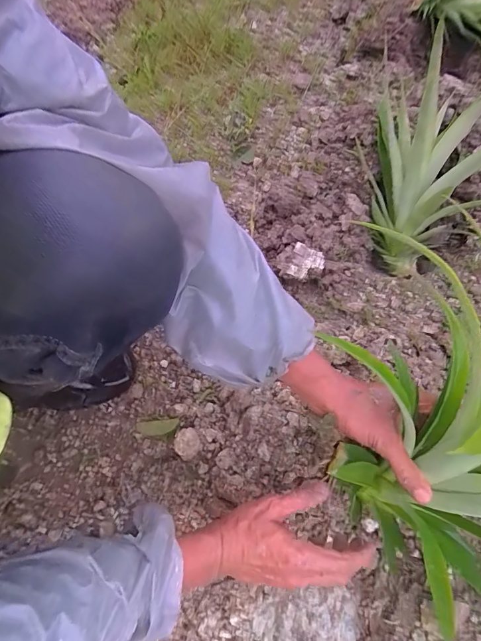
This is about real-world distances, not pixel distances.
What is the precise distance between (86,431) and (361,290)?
1.596 feet

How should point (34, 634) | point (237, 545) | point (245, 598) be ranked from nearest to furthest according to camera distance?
point (34, 634) < point (237, 545) < point (245, 598)

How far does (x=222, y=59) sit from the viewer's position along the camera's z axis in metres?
0.889

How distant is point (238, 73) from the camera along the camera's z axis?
0.871 meters

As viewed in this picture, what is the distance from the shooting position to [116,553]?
32.6 centimetres

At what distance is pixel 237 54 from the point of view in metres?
0.884

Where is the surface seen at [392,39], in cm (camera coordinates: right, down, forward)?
(35.0, -64.6, 86.0)

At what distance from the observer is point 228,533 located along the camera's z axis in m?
0.377

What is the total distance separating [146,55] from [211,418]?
0.915m

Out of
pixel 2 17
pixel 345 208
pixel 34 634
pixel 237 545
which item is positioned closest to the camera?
pixel 2 17

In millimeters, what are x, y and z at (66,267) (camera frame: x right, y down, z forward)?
(-91, -27, 198)

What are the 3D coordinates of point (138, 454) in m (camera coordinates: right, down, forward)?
(-0.144, 0.192, 0.536)

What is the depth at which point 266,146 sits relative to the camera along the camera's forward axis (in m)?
0.779

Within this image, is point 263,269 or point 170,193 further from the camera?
point 263,269

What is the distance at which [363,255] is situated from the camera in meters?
0.664

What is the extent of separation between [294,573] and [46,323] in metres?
0.328

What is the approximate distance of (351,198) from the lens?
65.8cm

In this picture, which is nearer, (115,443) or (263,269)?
(263,269)

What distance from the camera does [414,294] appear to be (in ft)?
2.044

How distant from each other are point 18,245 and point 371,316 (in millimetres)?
524

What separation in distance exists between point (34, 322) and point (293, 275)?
0.430 m

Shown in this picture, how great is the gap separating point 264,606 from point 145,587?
9.27 inches

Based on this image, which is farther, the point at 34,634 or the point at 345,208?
the point at 345,208
